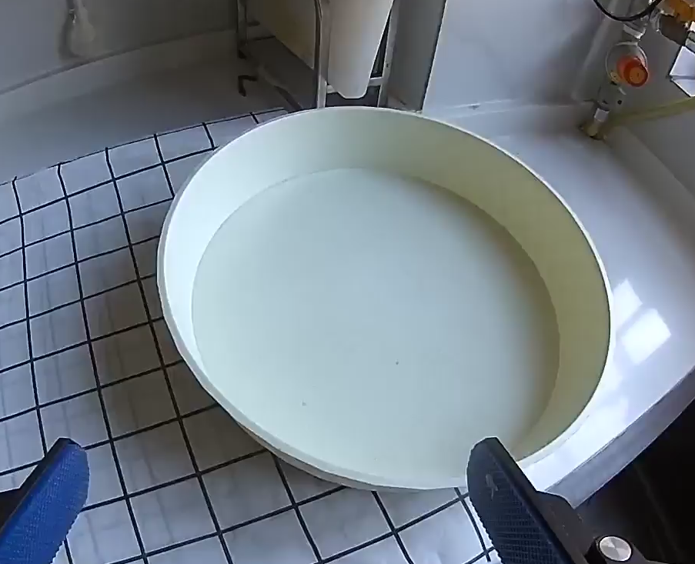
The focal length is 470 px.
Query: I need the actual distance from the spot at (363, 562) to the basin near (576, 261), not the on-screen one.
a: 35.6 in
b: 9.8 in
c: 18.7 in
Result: b
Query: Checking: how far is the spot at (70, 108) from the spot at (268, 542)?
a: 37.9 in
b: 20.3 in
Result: b
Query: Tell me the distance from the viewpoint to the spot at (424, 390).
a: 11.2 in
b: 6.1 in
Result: a
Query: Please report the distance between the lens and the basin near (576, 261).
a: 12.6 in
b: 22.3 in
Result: a
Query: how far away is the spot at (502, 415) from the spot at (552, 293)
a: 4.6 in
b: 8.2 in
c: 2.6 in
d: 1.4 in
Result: a
